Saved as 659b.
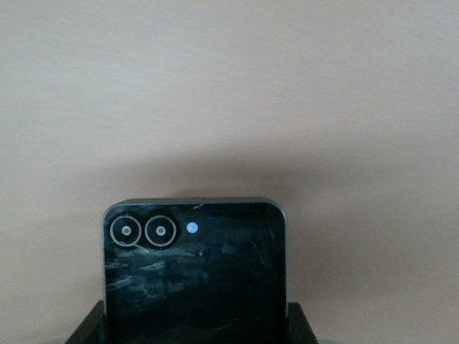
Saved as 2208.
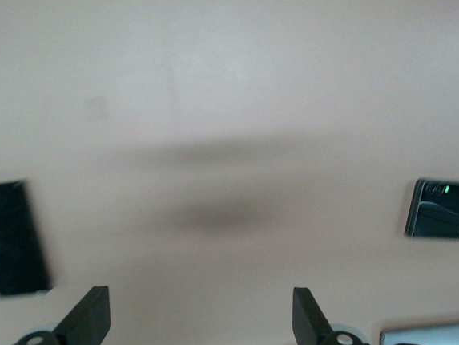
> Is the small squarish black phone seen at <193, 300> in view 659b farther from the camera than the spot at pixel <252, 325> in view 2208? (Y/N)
N
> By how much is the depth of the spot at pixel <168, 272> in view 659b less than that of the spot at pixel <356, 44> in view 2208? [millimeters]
253mm
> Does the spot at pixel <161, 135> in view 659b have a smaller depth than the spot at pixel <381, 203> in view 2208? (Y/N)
Y
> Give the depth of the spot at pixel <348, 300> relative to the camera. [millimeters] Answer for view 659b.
223mm
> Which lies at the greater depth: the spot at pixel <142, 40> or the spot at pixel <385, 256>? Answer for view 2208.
the spot at pixel <385, 256>
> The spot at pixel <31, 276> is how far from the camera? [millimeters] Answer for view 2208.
408mm
